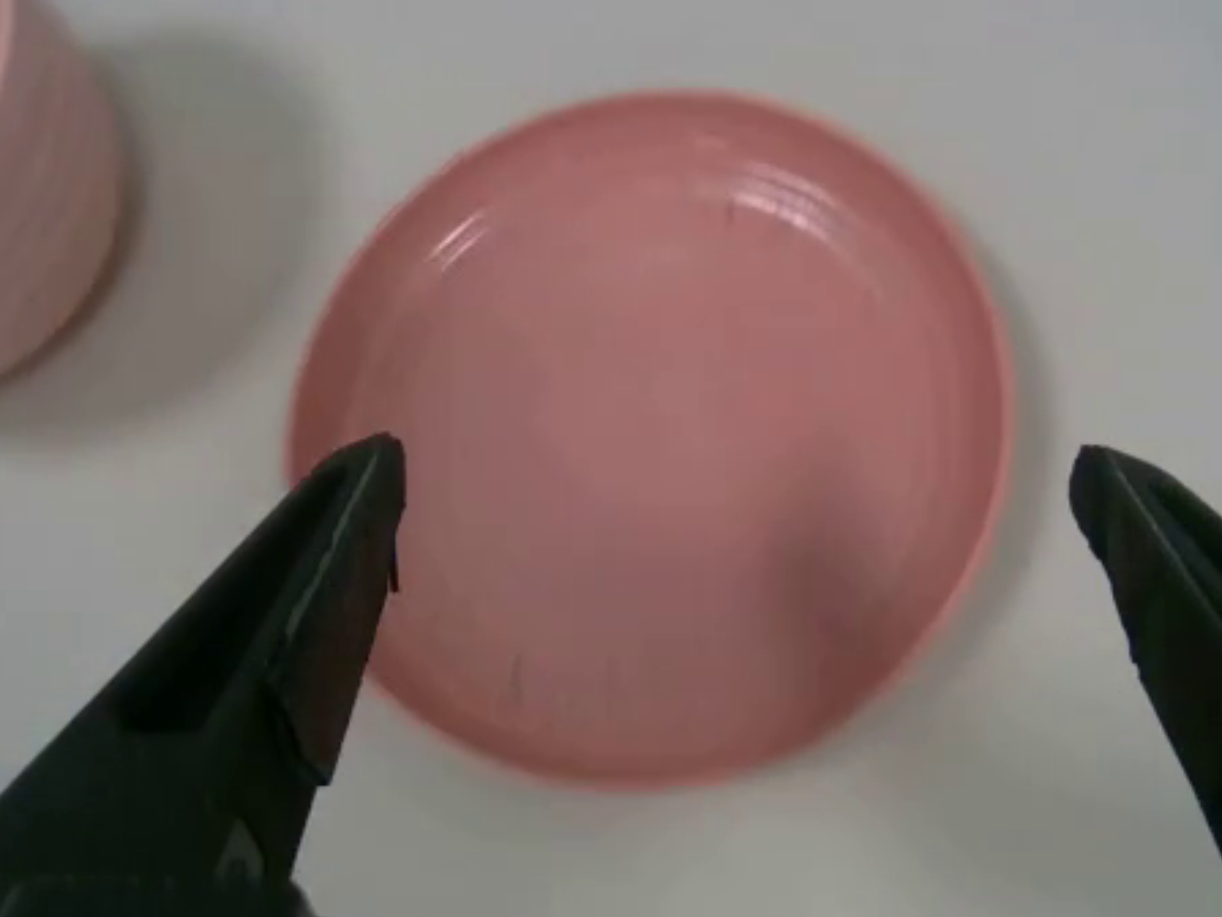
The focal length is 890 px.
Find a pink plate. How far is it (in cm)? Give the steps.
Location: (658, 432)
Opposite edges: (529, 123), (792, 752)
Size in pixels = sqrt((792 - 529)^2 + (752 - 123)^2) = 682 px
True size ≈ 18.9 cm
Depth = focal length * true size / size in pixels = 890 * 18.9 / 682 = 24.7 cm
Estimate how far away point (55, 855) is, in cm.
6.4
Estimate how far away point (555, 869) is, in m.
0.21
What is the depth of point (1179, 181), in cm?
24.9
